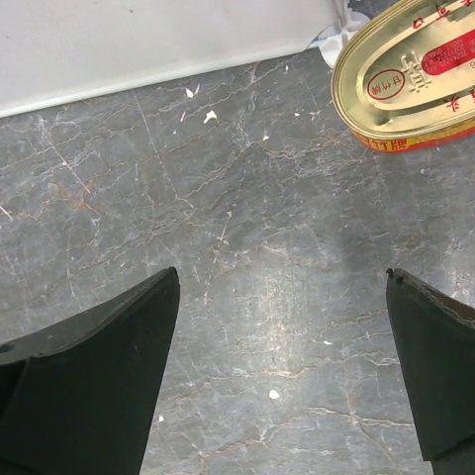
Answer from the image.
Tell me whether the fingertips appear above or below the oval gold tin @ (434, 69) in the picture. Below.
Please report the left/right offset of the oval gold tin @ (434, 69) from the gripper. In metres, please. 0.079 m right.
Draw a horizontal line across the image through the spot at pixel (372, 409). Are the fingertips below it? No.
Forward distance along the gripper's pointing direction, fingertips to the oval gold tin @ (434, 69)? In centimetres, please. Around 11.0 cm.
